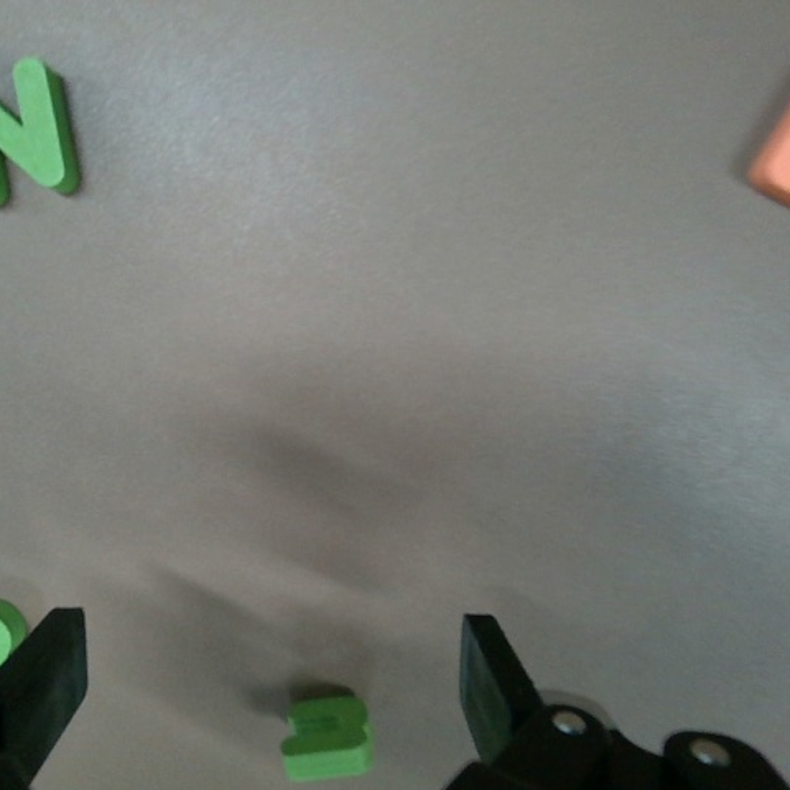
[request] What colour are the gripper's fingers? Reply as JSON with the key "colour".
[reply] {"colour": "black"}
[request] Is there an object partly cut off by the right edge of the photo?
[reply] Yes, there is.
[request] Hand frame: the small green letter at pixel column 326, row 736's up/down offset from the tool axis? Use mm. No need to be exact. Just the number. Count up as positive.
[reply] -31
[request] how much further does the gripper need to advance to be level with the small green letter at pixel column 326, row 736
Use mm. No need to be exact. Just the number.
[reply] 9
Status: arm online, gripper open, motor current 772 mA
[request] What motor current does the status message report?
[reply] The reported motor current is 772 mA.
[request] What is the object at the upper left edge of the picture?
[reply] It is a foam-like letter that looks like an N, partly cut off by the edge.
[request] Right or left: which way to slide the gripper toward the small green letter at pixel column 326, row 736?
[reply] right
